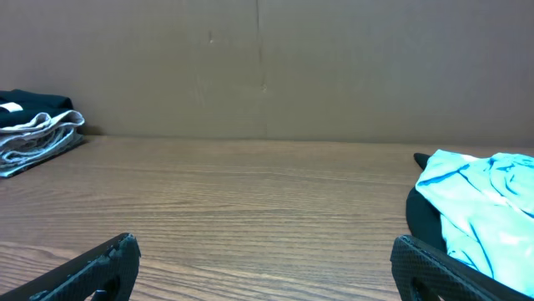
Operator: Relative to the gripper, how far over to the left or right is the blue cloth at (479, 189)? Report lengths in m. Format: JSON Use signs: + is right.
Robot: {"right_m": 0.317}
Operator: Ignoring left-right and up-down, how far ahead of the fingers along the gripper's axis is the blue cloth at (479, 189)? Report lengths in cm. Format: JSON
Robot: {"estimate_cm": 26.8}
